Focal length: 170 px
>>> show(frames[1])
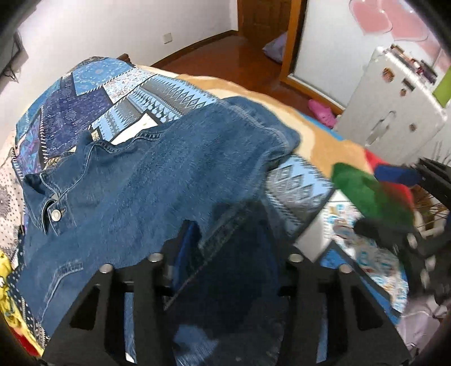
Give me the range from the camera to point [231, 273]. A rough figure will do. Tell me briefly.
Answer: I'd estimate 5 inches.
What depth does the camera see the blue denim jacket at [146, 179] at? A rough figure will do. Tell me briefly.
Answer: It's about 5 inches away.
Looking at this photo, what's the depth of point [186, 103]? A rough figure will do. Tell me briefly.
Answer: The camera is 9 inches from point [186, 103].
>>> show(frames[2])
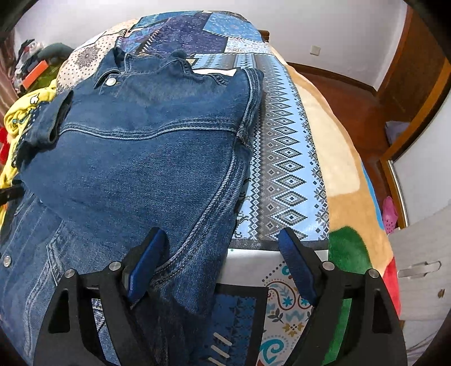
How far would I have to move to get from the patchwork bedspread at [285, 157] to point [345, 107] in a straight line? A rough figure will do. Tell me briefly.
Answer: It comes to 54 inches.
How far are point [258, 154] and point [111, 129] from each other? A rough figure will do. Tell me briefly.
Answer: The distance is about 6 inches.
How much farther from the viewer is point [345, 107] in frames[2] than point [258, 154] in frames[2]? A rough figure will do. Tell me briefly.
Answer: by 33 inches
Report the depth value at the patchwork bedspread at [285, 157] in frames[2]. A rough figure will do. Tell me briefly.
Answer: Estimated at 6 inches.
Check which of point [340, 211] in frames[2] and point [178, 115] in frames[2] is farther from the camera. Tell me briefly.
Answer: Point [178, 115] in frames[2] is the more distant one.
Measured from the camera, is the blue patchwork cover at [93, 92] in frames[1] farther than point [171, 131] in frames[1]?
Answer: yep
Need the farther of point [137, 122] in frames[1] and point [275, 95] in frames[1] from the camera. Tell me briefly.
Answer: Point [275, 95] in frames[1] lies farther out.
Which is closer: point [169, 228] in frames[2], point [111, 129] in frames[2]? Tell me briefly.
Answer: Should be point [169, 228] in frames[2].
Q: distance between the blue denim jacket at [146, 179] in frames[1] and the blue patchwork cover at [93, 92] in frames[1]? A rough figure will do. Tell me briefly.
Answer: About 16 inches.
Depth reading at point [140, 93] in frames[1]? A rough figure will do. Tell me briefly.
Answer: Approximately 11 inches.
